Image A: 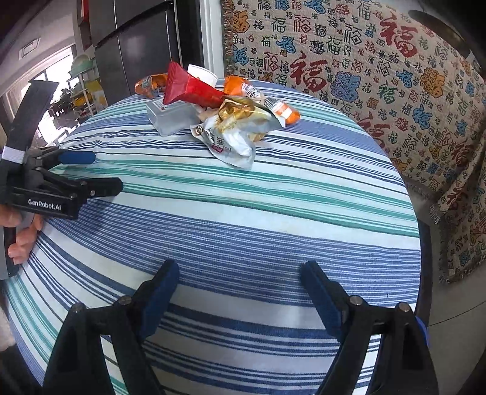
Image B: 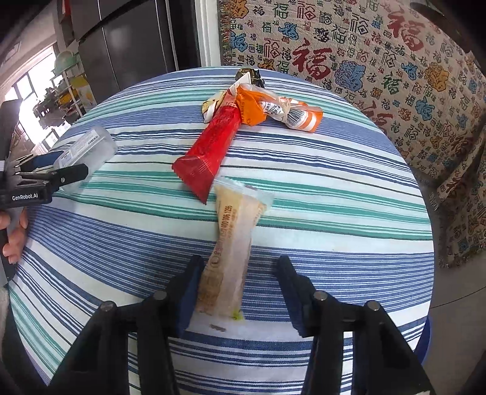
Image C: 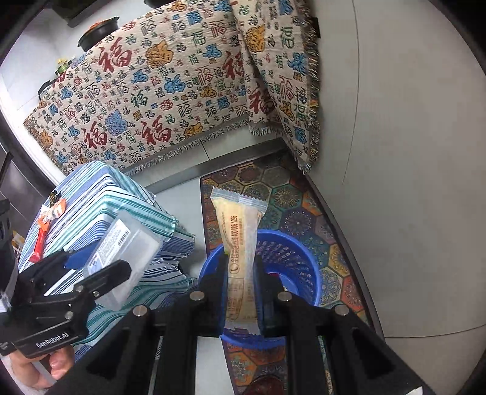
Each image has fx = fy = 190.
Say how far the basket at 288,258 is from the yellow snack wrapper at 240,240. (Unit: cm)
33.9 cm.
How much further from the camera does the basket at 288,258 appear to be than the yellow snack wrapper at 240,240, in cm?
30.2 cm.
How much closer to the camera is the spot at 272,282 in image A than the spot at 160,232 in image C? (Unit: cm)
29.5 cm.
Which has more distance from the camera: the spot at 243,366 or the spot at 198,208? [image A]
The spot at 198,208.
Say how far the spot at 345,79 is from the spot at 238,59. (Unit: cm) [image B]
32.6 cm.
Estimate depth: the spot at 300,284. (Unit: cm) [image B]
8.5 cm.
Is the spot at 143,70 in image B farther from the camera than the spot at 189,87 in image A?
Yes.
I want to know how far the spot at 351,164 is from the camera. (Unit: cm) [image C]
32.9 cm.
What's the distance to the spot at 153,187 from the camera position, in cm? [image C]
81.6 cm.
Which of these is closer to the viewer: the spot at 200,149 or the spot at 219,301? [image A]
The spot at 219,301.
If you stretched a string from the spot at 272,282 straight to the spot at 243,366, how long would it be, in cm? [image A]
5.6 cm.
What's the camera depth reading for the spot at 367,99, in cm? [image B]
36.9 cm.
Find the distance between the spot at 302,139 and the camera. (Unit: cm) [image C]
45.8 cm.
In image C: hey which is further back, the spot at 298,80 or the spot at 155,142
The spot at 155,142.
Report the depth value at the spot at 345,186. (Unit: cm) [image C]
38.8 cm.
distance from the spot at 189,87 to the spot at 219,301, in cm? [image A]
17.1 cm.
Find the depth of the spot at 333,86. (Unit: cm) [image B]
39.9 cm.
